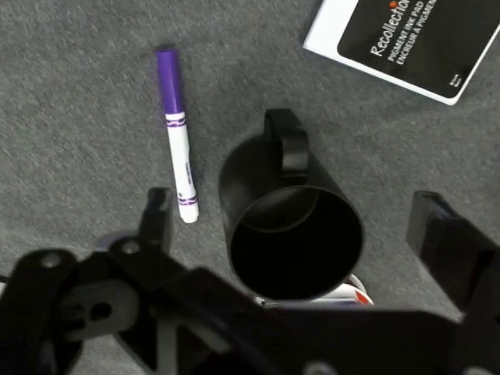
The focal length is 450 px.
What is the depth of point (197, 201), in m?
0.375
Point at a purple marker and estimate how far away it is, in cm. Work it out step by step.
Location: (178, 138)
Endpoints: (166, 49), (189, 223)
Span in pixels = sqrt((189 - 166)^2 + (223 - 49)^2) = 176 px
True span ≈ 14.3 cm
Depth = focal length * true span / span in pixels = 450 * 14.3 / 176 = 36.6 cm
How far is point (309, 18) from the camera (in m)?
0.322
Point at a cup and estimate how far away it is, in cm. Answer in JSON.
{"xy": [285, 210], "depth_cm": 34.3}
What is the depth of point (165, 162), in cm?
36.1
